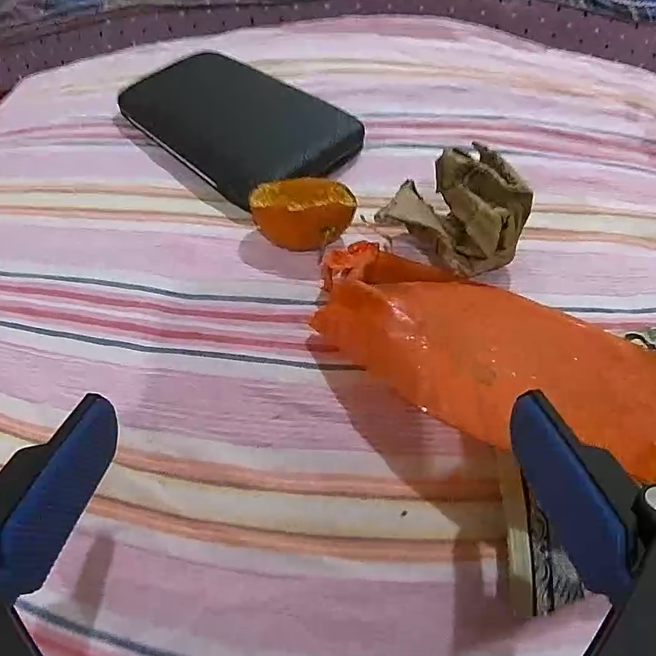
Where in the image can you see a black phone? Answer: (x=240, y=126)
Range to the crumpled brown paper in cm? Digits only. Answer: 17.0
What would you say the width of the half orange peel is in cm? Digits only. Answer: 4.3
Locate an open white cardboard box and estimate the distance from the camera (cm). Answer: Not found.
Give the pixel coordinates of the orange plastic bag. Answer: (x=507, y=364)
